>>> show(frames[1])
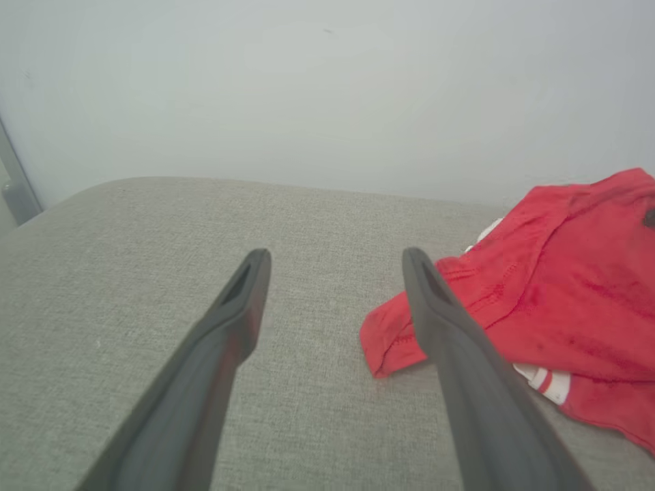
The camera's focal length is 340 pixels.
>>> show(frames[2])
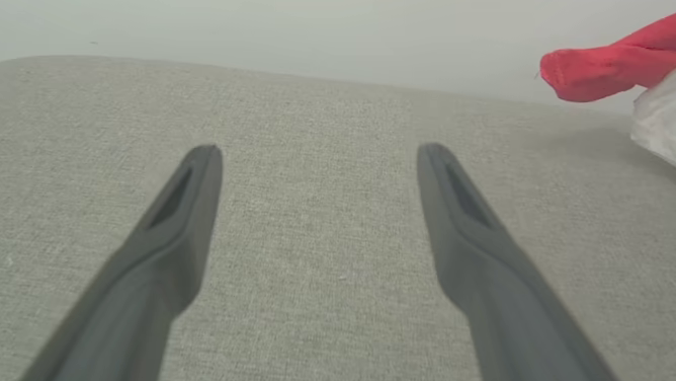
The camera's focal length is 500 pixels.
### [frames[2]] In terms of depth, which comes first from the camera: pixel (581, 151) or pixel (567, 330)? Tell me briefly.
That's pixel (567, 330).

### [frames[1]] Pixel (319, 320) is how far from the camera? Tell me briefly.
It's roughly 228 mm from the lens.

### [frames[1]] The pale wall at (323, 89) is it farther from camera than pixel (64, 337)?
Yep.

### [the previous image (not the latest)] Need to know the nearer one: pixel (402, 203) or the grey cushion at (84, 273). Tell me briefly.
The grey cushion at (84, 273) is closest.

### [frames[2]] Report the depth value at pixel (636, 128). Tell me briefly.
Depth: 343 mm.

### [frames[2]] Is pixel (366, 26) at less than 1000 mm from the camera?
Yep.

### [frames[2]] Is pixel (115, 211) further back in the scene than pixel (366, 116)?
Nope.

